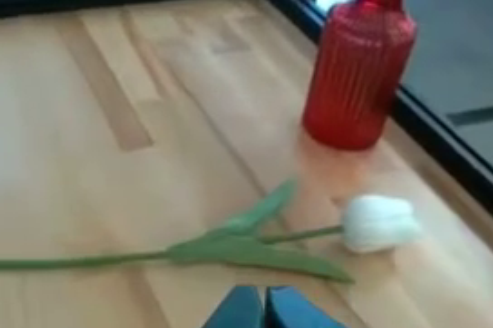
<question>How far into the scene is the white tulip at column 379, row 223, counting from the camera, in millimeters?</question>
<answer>About 332 mm</answer>
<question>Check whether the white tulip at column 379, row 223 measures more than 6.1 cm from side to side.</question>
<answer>No</answer>
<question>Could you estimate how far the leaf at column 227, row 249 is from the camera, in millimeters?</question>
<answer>About 332 mm</answer>
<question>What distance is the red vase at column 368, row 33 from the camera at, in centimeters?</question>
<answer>About 36.1 cm</answer>
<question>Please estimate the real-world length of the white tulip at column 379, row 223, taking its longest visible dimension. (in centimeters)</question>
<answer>About 4.3 cm</answer>
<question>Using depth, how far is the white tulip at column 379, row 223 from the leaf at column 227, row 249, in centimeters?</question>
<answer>About 8.7 cm</answer>
